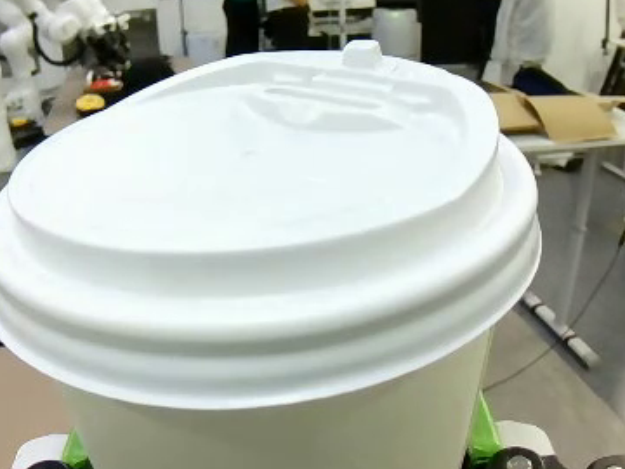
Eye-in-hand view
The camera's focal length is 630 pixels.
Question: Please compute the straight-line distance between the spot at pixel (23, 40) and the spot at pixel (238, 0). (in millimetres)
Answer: Looks like 2315 millimetres.

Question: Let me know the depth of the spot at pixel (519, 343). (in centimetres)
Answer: 226.7 centimetres, roughly.

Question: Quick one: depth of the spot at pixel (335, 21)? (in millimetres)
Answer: About 5076 millimetres.

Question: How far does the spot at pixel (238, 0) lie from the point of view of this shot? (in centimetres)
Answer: Close to 439.3 centimetres.

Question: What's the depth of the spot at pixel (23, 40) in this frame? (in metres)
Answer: It's about 2.369 metres away.

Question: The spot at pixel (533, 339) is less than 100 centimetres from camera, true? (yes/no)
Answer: No

